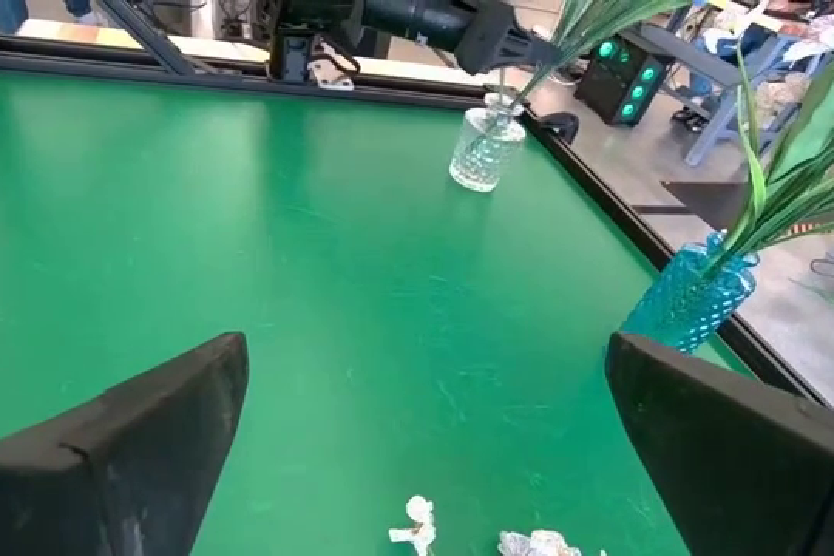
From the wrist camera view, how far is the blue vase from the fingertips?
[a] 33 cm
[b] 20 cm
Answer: [a]
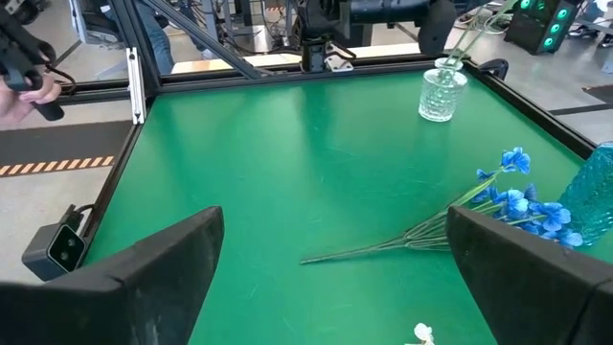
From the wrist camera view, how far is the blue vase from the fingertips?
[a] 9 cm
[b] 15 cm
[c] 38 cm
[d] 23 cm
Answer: [c]
